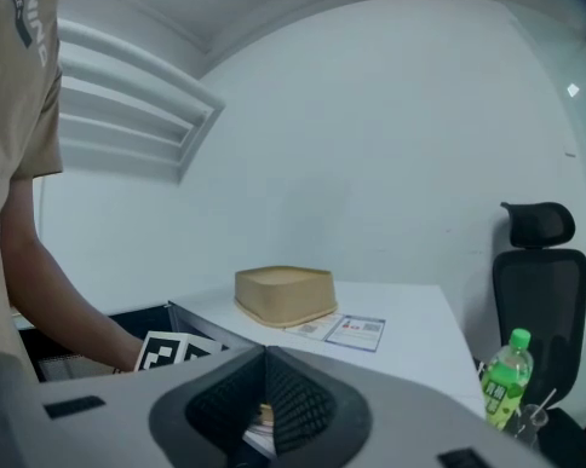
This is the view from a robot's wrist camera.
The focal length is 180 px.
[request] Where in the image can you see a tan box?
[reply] (x=285, y=295)
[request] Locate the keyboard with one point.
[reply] Keyboard not visible.
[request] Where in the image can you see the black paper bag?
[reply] Not in frame.
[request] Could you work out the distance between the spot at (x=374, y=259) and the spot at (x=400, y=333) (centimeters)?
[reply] About 58.1cm.
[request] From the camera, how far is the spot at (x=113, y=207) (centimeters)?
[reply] About 78.3cm.
